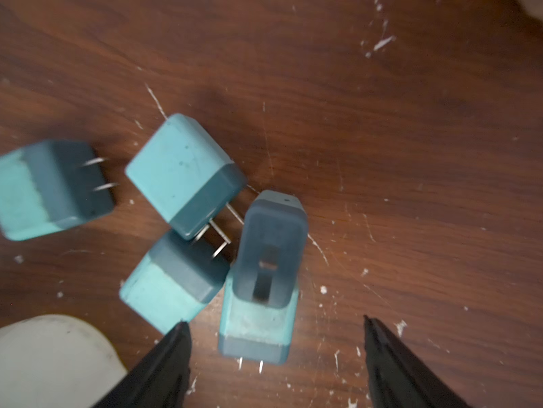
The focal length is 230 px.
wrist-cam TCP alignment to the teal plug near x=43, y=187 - 10.2 centimeters to the left / 4.8 centimeters up
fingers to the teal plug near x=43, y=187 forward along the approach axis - 3.4 centimeters
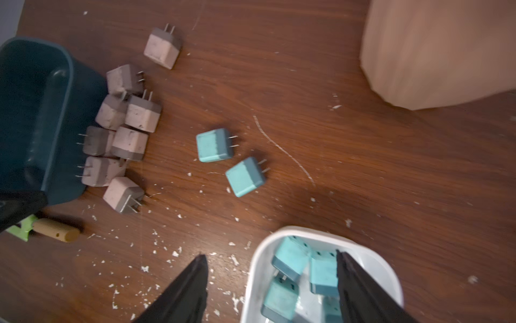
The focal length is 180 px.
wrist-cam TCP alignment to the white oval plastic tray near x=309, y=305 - 6.7 centimeters to the right / 19.8 centimeters down
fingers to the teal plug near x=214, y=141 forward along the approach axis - 18.3 centimeters
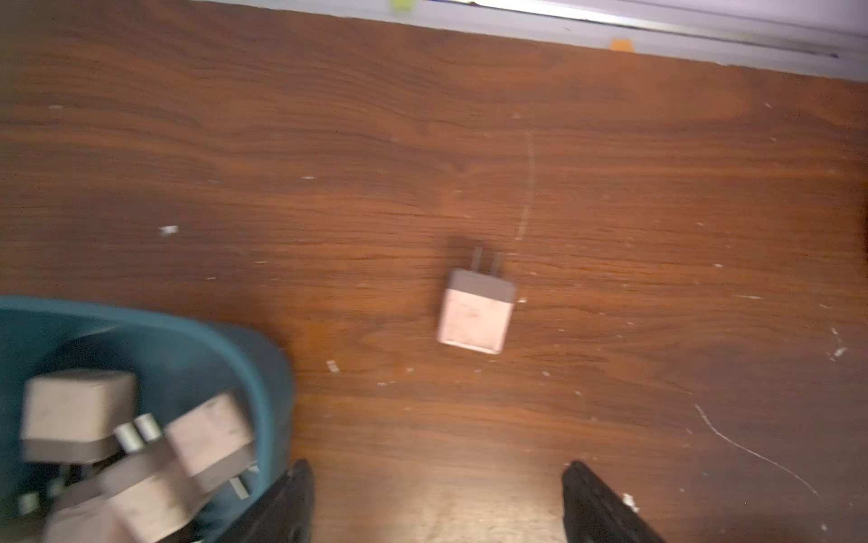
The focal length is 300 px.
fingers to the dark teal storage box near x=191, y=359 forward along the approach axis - 9.3 centimeters
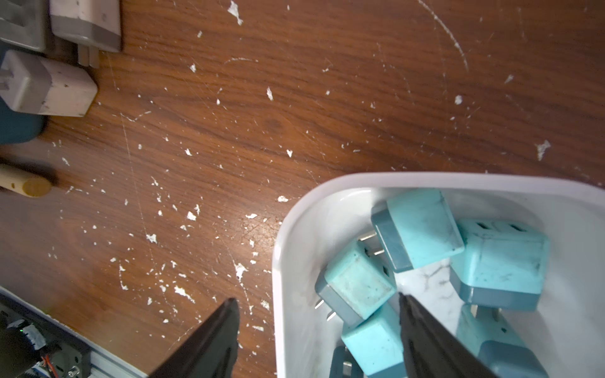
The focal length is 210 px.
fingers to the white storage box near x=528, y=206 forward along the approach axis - 5.6 centimeters
